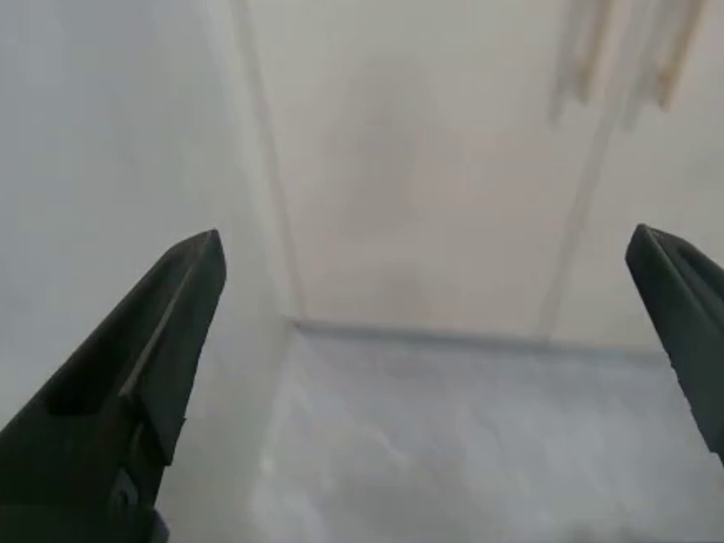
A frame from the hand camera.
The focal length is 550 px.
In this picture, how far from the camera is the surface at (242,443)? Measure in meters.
The estimated depth of the surface at (242,443) from the camera is 0.78 m.
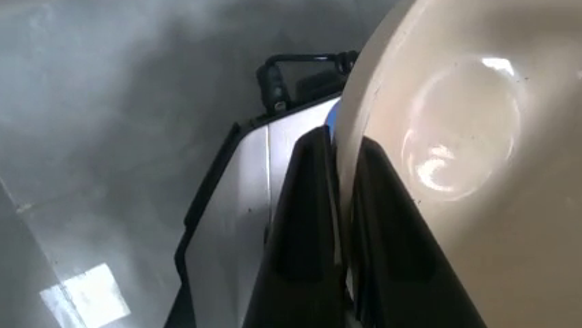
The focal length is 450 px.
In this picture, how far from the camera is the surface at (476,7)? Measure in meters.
The estimated depth of the surface at (476,7) from the camera is 0.14 m.
